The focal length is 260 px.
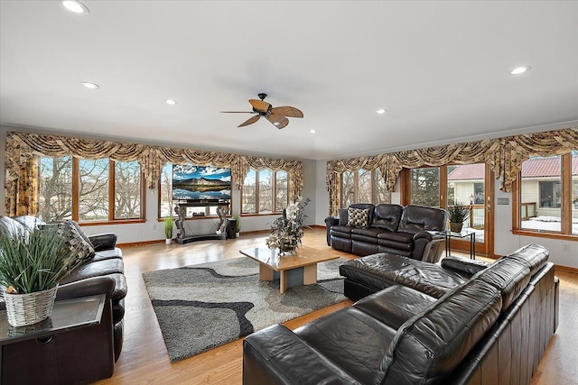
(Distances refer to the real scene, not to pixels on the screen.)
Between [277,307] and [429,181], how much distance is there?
16.1 feet

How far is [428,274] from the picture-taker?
2.54m

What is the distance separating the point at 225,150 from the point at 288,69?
15.5ft

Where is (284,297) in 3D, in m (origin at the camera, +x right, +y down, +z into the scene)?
(-0.05, 1.25, 3.04)

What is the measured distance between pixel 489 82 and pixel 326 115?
6.81 feet

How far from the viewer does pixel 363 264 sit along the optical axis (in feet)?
9.45

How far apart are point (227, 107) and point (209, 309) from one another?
2.67 m

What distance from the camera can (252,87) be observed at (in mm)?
3021

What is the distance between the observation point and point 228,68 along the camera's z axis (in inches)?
101

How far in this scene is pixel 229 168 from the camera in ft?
23.4

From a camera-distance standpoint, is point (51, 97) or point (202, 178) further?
point (202, 178)

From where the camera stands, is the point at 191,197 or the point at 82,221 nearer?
the point at 82,221

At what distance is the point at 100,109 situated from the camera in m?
3.85

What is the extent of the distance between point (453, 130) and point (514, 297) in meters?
4.24

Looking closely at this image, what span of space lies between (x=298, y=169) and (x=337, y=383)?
7486 mm

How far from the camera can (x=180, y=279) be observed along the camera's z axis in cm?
363

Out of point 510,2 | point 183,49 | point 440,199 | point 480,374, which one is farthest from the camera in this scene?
point 440,199

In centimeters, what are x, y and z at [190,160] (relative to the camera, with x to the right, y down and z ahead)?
(-246, -79, 641)

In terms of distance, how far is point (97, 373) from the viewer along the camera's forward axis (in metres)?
1.75

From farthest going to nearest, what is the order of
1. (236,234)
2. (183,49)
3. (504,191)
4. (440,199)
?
(236,234) > (440,199) > (504,191) > (183,49)

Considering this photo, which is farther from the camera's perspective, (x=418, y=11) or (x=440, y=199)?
(x=440, y=199)

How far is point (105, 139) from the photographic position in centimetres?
552

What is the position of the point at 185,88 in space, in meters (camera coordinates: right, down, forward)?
(-1.23, -1.24, 3.07)
